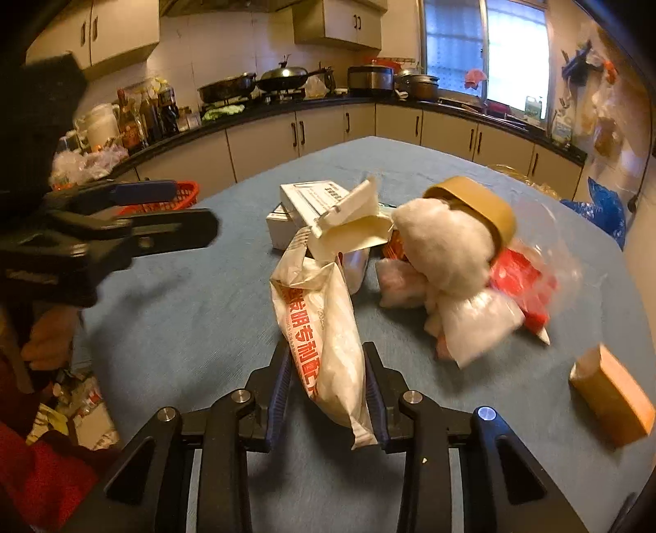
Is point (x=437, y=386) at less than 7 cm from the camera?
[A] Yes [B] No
[B] No
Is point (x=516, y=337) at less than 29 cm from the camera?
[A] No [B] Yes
[B] Yes
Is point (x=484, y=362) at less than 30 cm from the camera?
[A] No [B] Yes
[B] Yes
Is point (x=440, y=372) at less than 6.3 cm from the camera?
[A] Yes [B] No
[B] No
